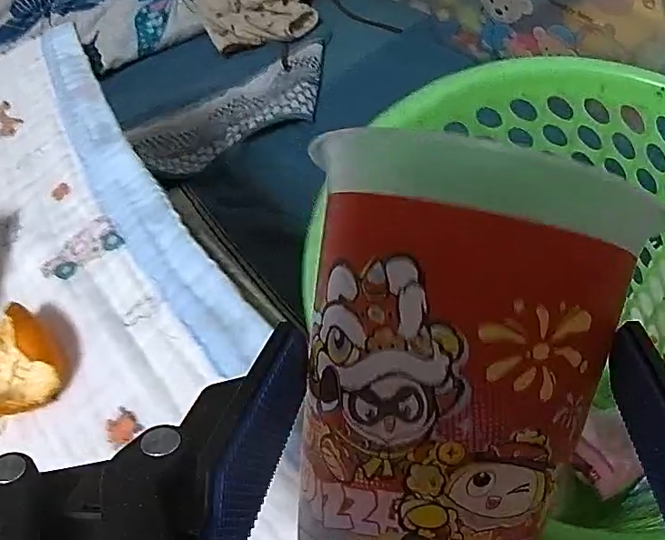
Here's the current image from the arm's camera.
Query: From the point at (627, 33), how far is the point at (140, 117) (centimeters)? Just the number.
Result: 69.7
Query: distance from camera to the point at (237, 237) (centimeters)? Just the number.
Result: 65.4
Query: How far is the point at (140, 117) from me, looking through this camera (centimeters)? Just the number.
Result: 81.6
